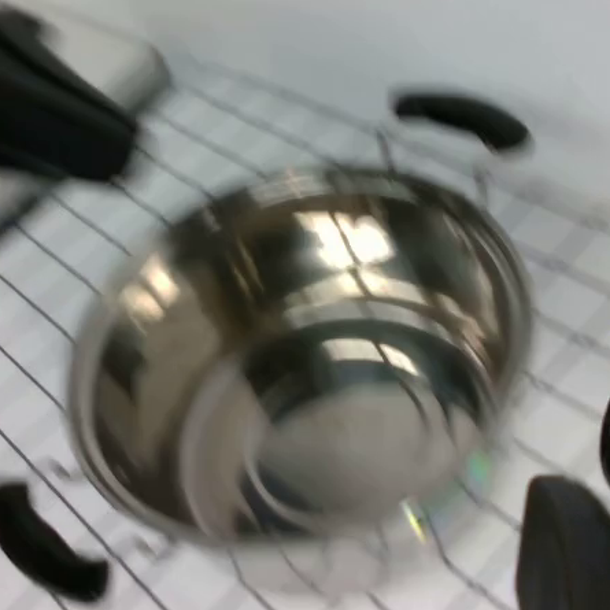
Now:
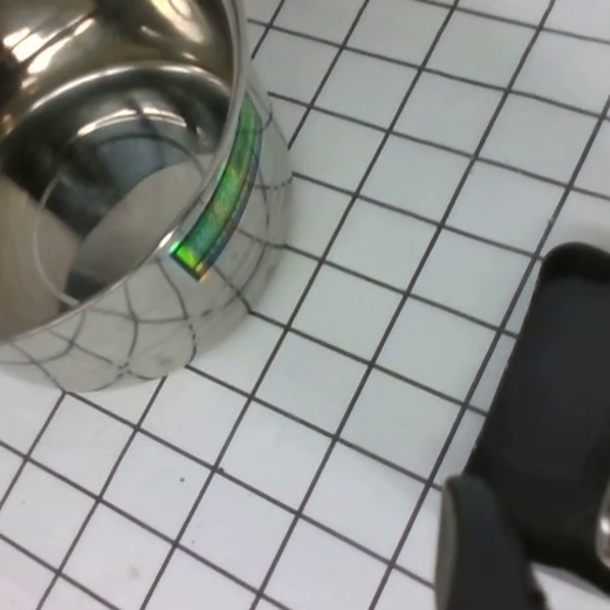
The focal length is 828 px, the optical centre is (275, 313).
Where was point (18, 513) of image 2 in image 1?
out of view
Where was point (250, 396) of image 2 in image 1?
out of view
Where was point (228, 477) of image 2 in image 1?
out of view
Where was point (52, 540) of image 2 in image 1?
out of view
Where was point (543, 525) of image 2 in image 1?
out of view
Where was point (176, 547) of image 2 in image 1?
out of view
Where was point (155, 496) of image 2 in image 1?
out of view
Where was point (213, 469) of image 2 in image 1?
out of view
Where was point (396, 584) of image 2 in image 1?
out of view
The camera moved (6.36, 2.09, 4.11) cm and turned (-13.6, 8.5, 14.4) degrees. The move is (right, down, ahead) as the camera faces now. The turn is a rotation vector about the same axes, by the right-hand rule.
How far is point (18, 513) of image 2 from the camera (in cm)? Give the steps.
Match in image 1: out of view, so can't triangulate
Estimated depth: about 43.2 cm
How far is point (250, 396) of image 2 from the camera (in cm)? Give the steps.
Match in image 1: out of view, so can't triangulate
Estimated depth: about 41.9 cm
